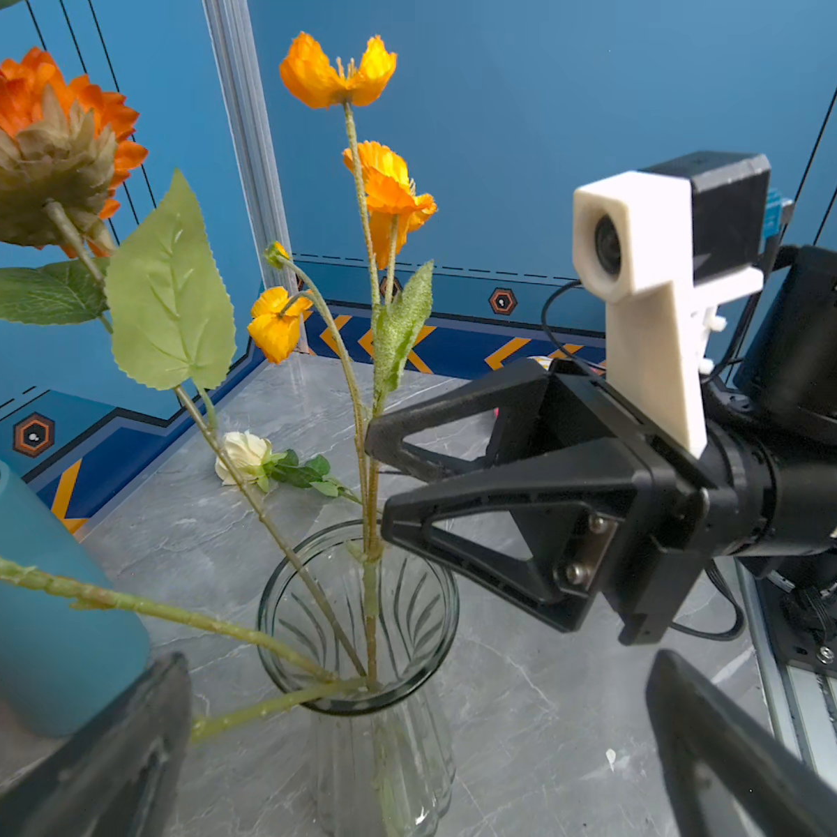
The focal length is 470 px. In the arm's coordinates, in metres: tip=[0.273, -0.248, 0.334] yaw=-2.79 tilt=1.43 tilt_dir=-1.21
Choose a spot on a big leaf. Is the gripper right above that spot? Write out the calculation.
Big leaf: at (169, 300)
Going straight down, the gripper lands: below the picture
Gap right in the picture ≈ -0.116 m
Gap up in the picture ≈ 0.165 m
Picture right, in the arm's axes = (cos(yaw), sin(yaw)) = (cos(-2.79), sin(-2.79)) = (-0.939, -0.344)
Picture up, in the arm's axes = (-sin(yaw), cos(yaw)) = (0.344, -0.939)
Move = gap right × picture right + gap up × picture up = -0.116 × (-0.939, -0.344) + 0.165 × (0.344, -0.939) = (0.166, -0.115) m
Target = tip + move = (0.273, -0.248) + (0.166, -0.115) = (0.439, -0.363) m
Length of the move = √(0.166² + (-0.115)²) = 0.202 m
Lined up (within 0.02 m)? 0.202 ≥ 0.02, so no
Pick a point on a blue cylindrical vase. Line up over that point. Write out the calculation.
Blue cylindrical vase: at (58, 658)
Going straight down, the gripper lands: below the picture
Gap right in the picture ≈ -0.273 m
Gap up in the picture ≈ 0.142 m
Picture right, in the arm's axes = (cos(yaw), sin(yaw)) = (cos(-2.79), sin(-2.79)) = (-0.939, -0.344)
Picture up, in the arm's axes = (-sin(yaw), cos(yaw)) = (0.344, -0.939)
Move = gap right × picture right + gap up × picture up = -0.273 × (-0.939, -0.344) + 0.142 × (0.344, -0.939) = (0.305, -0.039) m
Target = tip + move = (0.273, -0.248) + (0.305, -0.039) = (0.578, -0.287) m
Length of the move = √(0.305² + (-0.039)²) = 0.307 m
Lined up before moving (within 0.02 m)? 0.307 ≥ 0.02, so no
